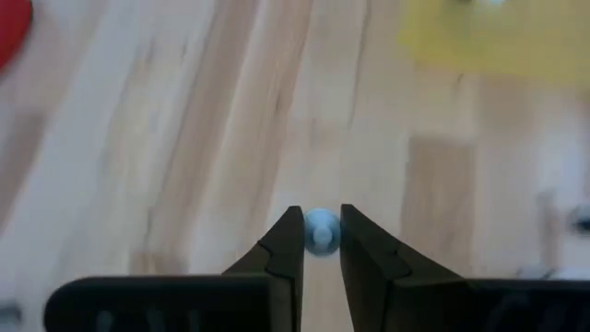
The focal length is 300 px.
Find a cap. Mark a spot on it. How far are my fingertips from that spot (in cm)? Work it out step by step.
Where the fingertips would meet: at (325, 221), depth ≈ 11.0 cm
Cap: at (321, 229), depth ≈ 9.8 cm
Ahead = object depth − fingertip depth = 9.8 − 11.0 = -1.2 cm
Right of the fingertips ≈ -0.2 cm
Down from the fingertips ≈ 0.1 cm
Distance = √(ahead² + right² + down²) = √((-1.2)² + (-0.2)² + 0.1²) = 1.2 cm
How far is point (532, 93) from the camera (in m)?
0.226
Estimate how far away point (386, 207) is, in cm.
20.1
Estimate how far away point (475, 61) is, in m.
0.235
